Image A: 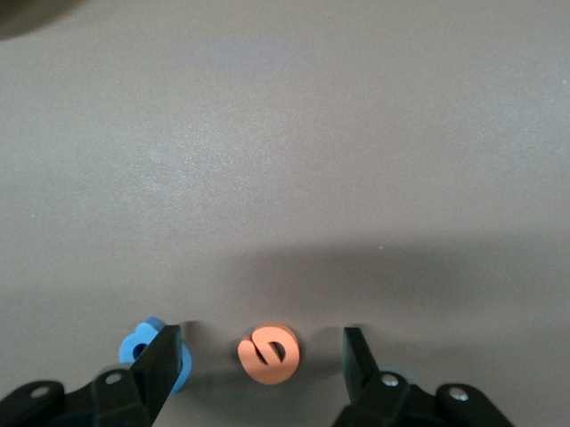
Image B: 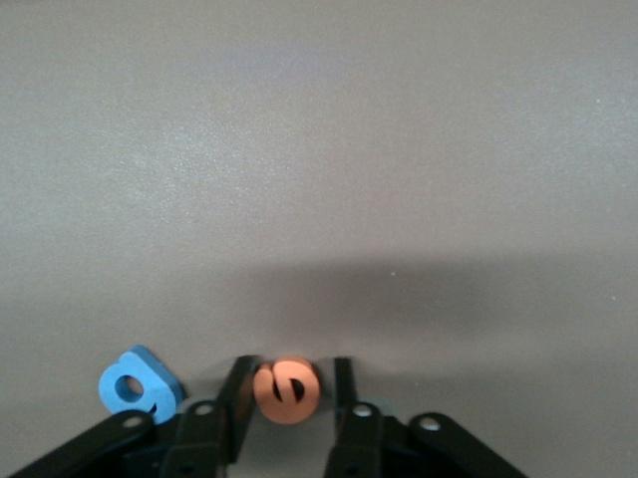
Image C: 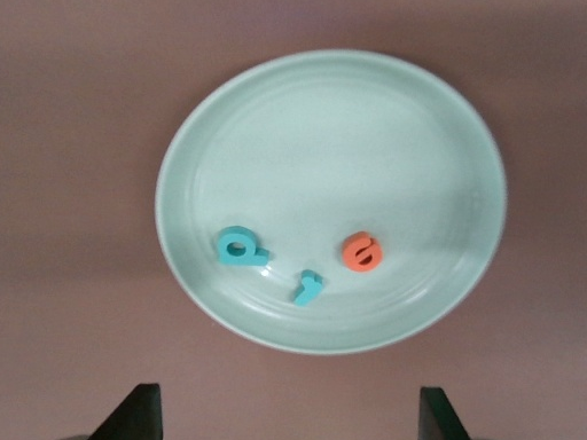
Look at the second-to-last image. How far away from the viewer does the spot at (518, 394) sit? Maybe 16.2 centimeters.
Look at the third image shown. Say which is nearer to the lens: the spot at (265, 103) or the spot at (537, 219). The spot at (265, 103) is closer to the camera.
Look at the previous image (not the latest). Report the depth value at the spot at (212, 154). That's 15.6 centimeters.
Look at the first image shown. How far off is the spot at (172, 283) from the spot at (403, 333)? I'd say 10.9 centimeters.
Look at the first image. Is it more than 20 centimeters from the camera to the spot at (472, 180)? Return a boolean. False
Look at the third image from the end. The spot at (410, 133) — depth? That's 15.7 centimeters.
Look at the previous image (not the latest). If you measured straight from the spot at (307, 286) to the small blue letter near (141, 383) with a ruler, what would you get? The distance is about 7.9 centimeters.
